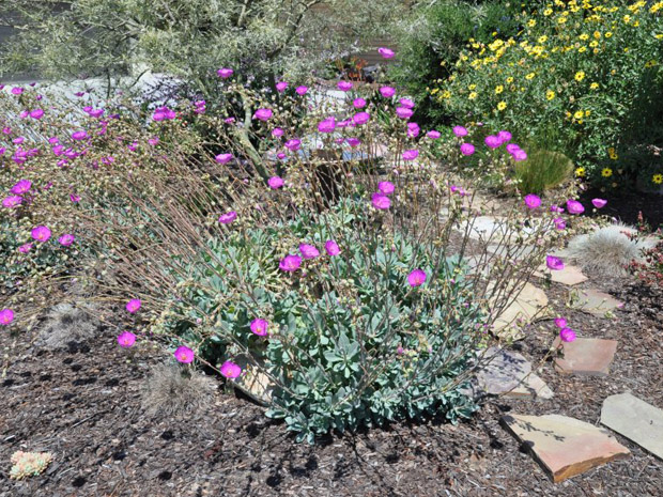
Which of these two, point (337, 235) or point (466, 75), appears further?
point (466, 75)

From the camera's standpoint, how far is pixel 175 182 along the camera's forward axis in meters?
3.76

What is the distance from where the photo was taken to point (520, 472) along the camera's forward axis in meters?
2.30

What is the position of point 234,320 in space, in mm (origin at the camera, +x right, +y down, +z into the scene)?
(-437, 324, 2549)

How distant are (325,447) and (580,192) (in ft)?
13.6

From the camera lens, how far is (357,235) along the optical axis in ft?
8.36

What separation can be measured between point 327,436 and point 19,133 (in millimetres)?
3820

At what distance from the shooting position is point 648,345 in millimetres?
3102

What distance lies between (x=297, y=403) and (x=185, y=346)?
1.84ft

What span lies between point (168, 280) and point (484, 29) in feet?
18.4

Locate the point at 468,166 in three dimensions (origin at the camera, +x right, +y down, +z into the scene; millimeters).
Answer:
(1396, -836, 5734)

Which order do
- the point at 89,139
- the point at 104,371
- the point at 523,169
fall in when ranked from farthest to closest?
the point at 523,169 → the point at 89,139 → the point at 104,371

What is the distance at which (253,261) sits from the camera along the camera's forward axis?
2875 millimetres

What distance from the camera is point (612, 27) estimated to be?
527 centimetres

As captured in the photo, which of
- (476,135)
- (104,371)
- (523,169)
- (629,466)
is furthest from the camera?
(476,135)

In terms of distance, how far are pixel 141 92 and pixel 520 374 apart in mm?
4660

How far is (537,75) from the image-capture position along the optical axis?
5547 millimetres

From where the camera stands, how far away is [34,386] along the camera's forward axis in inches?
114

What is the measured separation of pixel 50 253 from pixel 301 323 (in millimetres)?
2339

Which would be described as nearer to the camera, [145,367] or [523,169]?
[145,367]

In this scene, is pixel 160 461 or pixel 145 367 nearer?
pixel 160 461

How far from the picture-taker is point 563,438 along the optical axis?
2.42 m

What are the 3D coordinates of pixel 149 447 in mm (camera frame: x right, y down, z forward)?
(-793, 865, 2453)
